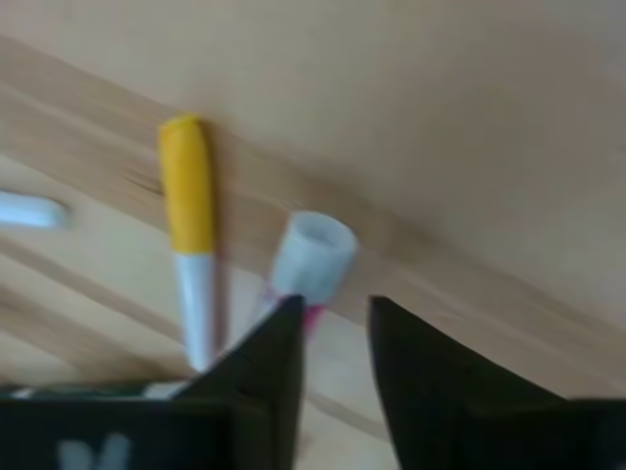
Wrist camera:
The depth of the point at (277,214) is 12 cm.
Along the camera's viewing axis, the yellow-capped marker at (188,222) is 12 cm out.
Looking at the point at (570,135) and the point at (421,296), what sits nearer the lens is the point at (570,135).
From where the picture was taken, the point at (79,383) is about 18 cm away.
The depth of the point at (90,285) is 15 cm.
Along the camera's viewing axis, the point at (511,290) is 11 cm out.
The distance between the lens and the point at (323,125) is 10 cm.
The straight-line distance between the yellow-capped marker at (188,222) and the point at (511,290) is 9 cm.
